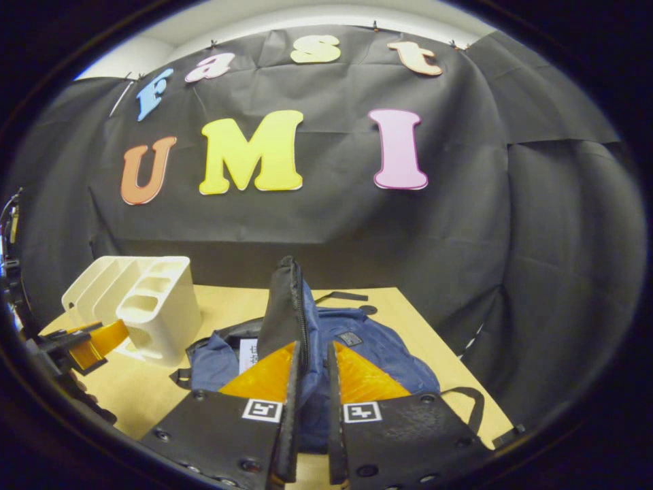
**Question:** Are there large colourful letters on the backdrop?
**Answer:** Yes

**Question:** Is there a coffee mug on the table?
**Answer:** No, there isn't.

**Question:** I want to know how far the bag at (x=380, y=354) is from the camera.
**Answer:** The bag at (x=380, y=354) has a depth from the camera of 0.342 metres.

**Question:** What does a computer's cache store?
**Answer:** Frequently used data, for quick access

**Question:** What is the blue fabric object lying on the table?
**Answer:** It is a blue backpack.

